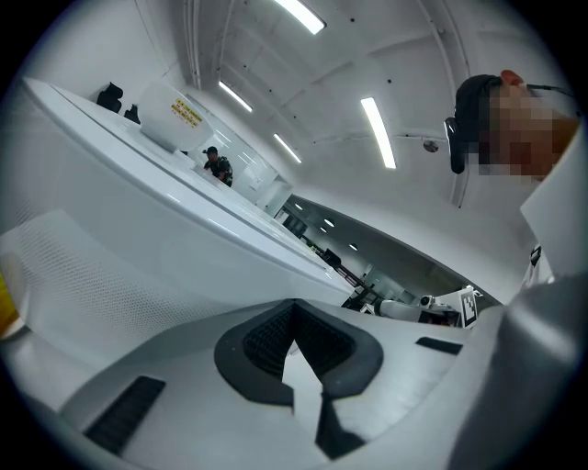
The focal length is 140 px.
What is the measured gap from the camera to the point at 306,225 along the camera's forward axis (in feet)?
17.382

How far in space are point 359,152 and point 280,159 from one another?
122.14 inches

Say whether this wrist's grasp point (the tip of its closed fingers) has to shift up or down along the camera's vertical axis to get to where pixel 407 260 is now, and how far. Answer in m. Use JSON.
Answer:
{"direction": "down", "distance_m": 0.764}

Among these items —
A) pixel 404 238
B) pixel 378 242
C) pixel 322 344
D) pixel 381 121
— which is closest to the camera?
pixel 322 344

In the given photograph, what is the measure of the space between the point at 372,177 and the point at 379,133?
2.094 m

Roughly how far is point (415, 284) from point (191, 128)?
198.45 inches

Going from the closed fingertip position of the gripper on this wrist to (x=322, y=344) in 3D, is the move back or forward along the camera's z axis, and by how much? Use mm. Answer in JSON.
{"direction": "back", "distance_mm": 38}

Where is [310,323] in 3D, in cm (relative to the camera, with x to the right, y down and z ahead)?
(1.2, 6.2, 8.4)

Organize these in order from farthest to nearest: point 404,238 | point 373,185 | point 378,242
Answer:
point 378,242 → point 373,185 → point 404,238

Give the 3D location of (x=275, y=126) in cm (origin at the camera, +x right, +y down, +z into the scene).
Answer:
(-64.7, -393.7, 438.7)

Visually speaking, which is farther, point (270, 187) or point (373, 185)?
point (270, 187)

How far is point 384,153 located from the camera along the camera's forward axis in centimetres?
177.5

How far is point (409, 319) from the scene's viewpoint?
0.446ft

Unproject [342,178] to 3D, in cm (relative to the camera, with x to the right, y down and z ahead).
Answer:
(158.5, -172.7, 414.5)

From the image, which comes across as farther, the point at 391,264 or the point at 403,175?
the point at 391,264

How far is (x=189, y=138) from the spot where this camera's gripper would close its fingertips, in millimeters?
186

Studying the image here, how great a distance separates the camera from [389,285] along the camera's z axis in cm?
384.9

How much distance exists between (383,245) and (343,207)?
1.751 m

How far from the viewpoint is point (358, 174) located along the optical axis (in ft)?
12.203

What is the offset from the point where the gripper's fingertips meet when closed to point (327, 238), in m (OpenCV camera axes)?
(1.303, 0.169, 5.018)

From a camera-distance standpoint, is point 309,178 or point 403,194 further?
point 309,178

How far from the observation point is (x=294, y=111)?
336.9cm

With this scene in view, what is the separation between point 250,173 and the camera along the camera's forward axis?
4.759 metres

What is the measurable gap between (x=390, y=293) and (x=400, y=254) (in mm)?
1368

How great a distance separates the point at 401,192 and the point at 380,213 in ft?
2.373

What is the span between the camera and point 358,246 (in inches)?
170.99

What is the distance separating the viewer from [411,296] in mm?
3315
